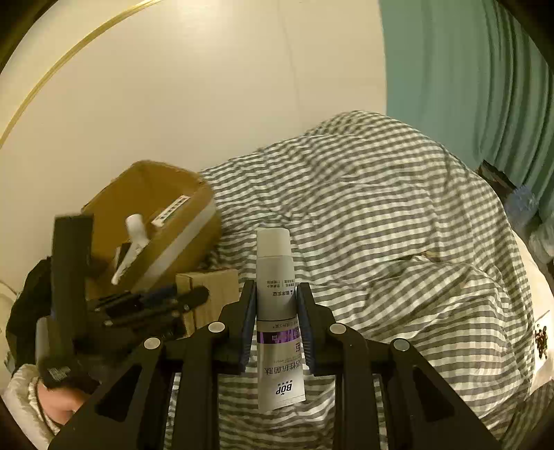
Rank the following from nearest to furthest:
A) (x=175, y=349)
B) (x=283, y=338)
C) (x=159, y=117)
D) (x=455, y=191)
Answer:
(x=175, y=349) < (x=283, y=338) < (x=455, y=191) < (x=159, y=117)

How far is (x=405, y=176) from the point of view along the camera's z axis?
35.6 centimetres

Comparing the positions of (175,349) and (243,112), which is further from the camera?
(243,112)

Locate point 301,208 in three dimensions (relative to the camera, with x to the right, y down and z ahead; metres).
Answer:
(0.052, -0.043, 0.418)

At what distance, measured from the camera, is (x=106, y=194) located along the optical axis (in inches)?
14.12

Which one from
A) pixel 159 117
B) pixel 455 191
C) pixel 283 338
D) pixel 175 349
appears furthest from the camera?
pixel 159 117

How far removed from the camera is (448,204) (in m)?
0.309

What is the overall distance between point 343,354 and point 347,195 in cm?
35.0

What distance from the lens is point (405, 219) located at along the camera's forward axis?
0.332 meters

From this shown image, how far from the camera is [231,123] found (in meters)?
0.472

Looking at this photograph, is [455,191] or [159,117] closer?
[455,191]

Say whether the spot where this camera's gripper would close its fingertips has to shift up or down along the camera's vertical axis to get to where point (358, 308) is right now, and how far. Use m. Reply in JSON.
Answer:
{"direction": "down", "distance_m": 0.086}

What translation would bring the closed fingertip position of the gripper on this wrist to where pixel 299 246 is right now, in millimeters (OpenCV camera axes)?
(45, -5, 264)

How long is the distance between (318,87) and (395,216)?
345mm

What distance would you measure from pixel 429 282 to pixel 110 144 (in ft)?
2.398

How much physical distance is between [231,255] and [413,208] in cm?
35.4

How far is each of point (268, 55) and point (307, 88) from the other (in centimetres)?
12.0

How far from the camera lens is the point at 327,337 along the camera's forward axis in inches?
2.89

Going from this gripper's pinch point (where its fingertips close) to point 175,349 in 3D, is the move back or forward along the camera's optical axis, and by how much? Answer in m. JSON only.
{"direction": "back", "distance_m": 0.066}

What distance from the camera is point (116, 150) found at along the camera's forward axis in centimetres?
41.6

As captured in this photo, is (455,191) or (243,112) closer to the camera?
(455,191)

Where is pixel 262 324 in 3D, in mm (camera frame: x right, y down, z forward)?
(-7, 51, 107)

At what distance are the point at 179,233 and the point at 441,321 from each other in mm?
412

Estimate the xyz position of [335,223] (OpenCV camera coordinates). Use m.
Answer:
(0.109, -0.012, 0.375)

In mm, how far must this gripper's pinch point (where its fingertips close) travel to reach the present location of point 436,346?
253

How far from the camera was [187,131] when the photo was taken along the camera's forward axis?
45.7cm

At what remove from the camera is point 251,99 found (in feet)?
1.416
